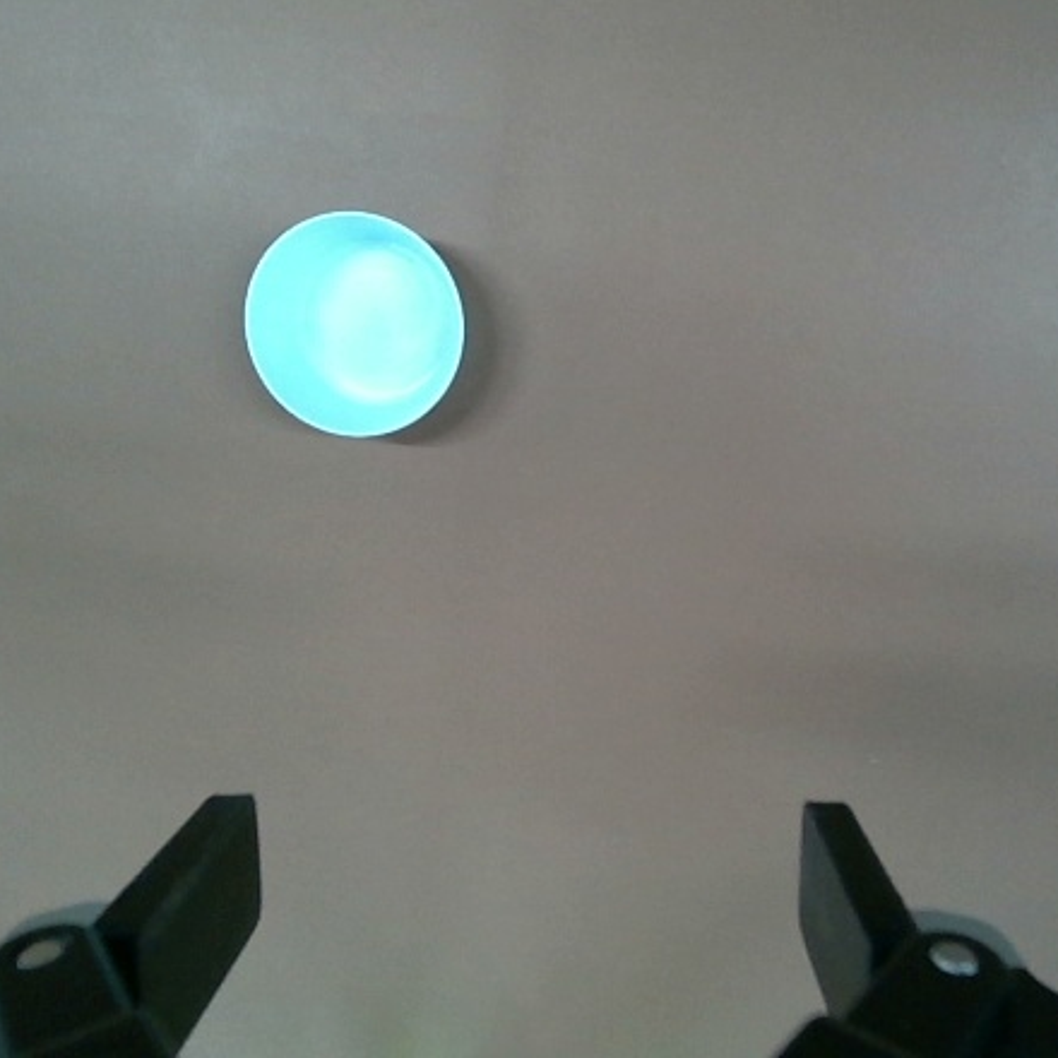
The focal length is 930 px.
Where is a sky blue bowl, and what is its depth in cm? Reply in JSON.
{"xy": [357, 323], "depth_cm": 53.5}
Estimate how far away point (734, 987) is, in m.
0.608
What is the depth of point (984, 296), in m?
0.519
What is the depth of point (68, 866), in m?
0.616
